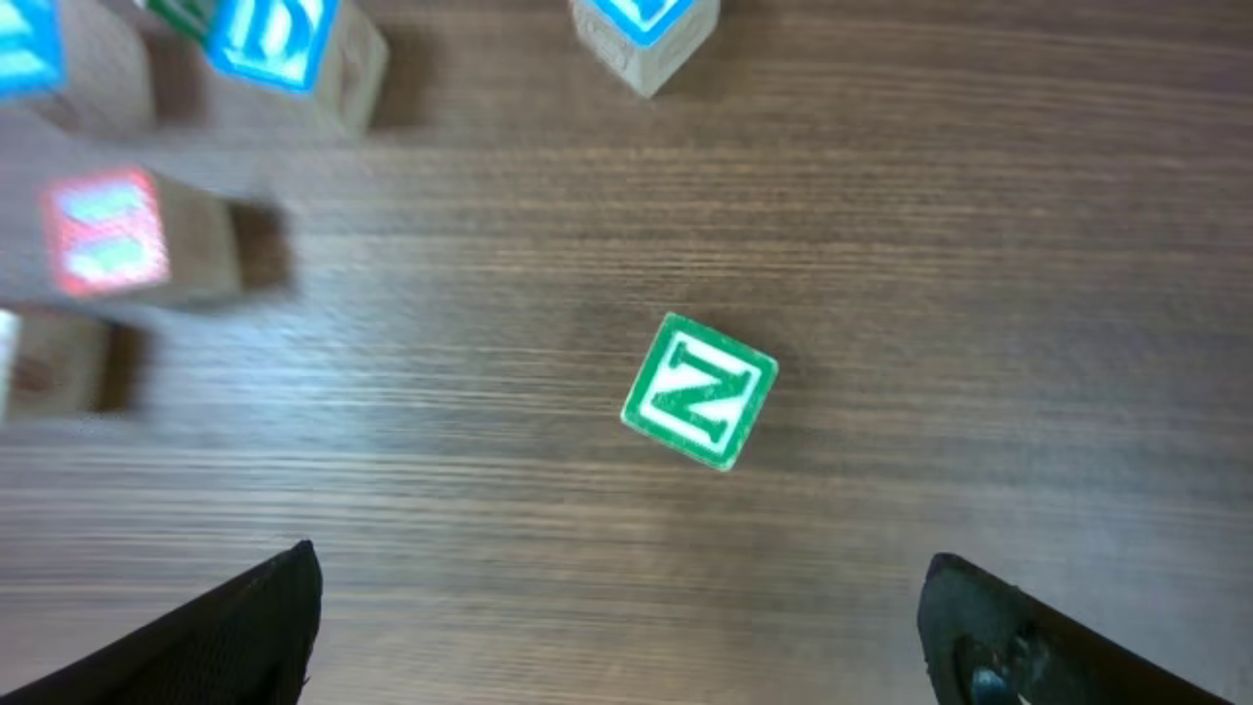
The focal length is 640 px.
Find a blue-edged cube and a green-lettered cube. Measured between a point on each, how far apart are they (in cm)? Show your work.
Blue-edged cube: at (302, 47), depth ≈ 16.0 cm
Green-lettered cube: at (707, 378), depth ≈ 15.2 cm
Offset in the image plane ≈ 13.2 cm
Depth offset = 16.0 - 15.2 = 0.8 cm
Straight-line distance = √(offset in the image plane² + depth offset²) = √(13.2² + 0.8²) = 13.2 cm
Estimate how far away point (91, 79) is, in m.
0.174
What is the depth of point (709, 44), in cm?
18.5
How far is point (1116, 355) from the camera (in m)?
0.177
